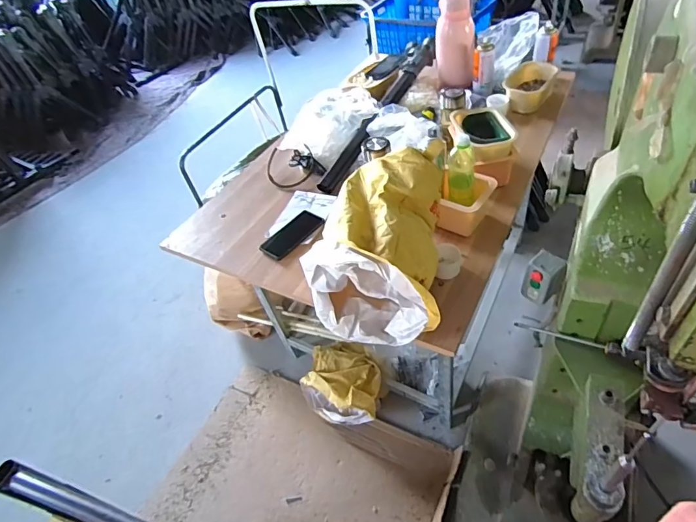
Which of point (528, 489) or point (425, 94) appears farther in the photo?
point (425, 94)

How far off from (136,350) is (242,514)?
874mm

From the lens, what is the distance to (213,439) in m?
1.577

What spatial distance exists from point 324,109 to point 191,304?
115.9 centimetres

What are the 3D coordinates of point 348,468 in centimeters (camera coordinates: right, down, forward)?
(0.5, 66.9, 142.8)

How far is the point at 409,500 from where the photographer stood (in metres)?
1.333

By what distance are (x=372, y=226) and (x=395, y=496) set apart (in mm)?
943

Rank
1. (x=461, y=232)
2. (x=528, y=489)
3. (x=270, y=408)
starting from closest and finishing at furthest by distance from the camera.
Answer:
(x=461, y=232), (x=528, y=489), (x=270, y=408)

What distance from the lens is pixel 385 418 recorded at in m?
1.515

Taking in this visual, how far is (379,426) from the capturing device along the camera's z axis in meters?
1.477

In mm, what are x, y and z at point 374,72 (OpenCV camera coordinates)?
(97, -660, 1510)

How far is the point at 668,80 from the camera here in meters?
0.326

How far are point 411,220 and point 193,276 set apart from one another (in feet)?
5.187

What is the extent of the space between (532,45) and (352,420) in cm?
136.8

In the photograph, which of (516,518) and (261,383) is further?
(261,383)

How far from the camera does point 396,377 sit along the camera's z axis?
1.564 m

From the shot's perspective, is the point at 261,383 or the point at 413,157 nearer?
the point at 413,157

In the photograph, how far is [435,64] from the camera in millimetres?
1532

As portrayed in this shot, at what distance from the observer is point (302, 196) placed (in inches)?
47.46

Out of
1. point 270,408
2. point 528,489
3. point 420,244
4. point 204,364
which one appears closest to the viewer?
point 420,244

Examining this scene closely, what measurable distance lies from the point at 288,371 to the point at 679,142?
1.569m

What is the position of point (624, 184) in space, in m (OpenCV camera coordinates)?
(0.326, -0.090, 0.487)

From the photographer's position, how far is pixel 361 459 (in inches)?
56.31
